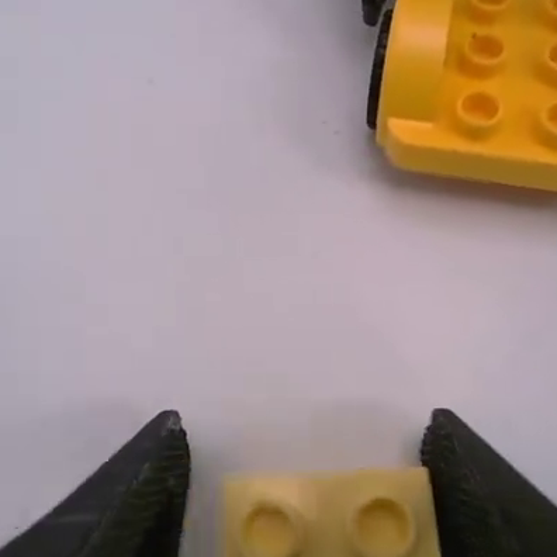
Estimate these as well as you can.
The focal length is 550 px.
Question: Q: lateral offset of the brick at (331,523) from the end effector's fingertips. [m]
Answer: right 0.004 m

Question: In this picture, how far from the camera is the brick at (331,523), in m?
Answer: 0.080 m

